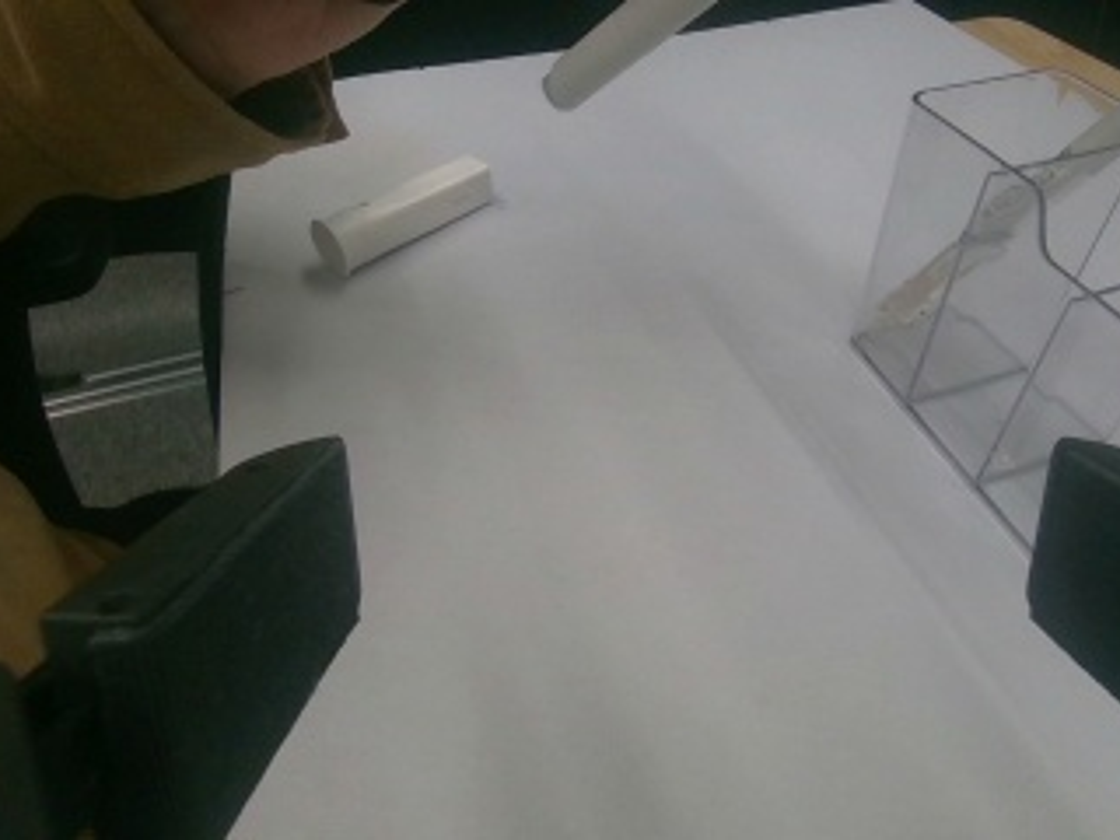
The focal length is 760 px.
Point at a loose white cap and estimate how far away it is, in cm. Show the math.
Pixel: (400, 211)
Edge pixels: (392, 186), (416, 241)
Span in pixels = √((416 - 392)² + (241 - 186)²) = 60 px
Real span ≈ 2.7 cm
Depth = focal length · real span / span in pixels = 760 · 2.7 / 60 = 34.2 cm
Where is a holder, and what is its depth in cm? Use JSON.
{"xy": [1100, 334], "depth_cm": 19.4}
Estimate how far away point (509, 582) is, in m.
0.235
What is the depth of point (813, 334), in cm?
31.7
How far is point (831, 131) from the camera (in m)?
0.440
